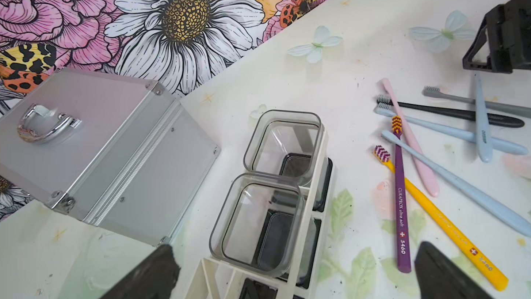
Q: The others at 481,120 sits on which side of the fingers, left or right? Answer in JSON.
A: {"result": "right"}
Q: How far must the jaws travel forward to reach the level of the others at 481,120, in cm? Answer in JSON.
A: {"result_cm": 22.9}
